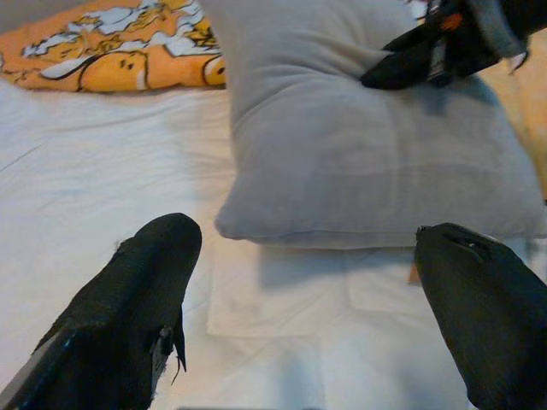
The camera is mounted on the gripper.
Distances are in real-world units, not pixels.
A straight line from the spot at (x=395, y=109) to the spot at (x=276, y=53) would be 0.12 m long.
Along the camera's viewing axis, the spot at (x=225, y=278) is 0.32 m out.
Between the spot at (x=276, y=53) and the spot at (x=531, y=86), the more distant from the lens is the spot at (x=531, y=86).
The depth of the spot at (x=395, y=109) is 0.26 m.
